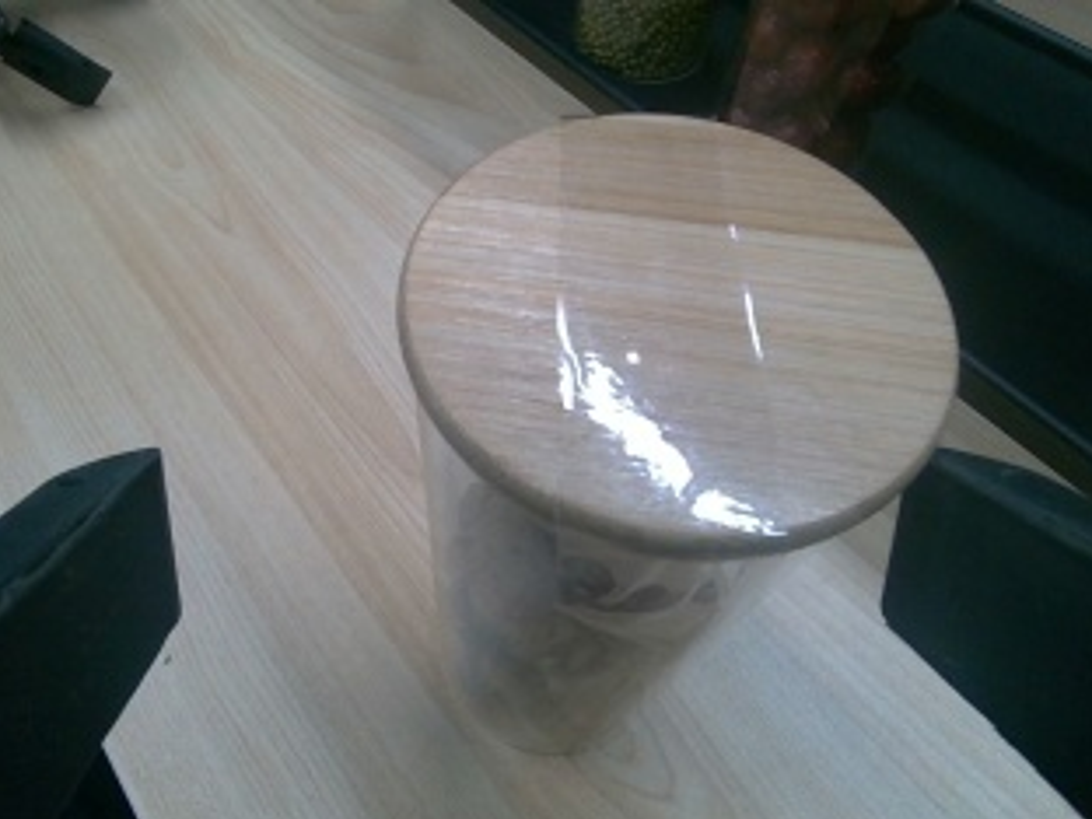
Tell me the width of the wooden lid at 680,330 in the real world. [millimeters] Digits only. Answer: 70
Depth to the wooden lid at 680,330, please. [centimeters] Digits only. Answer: 9.8
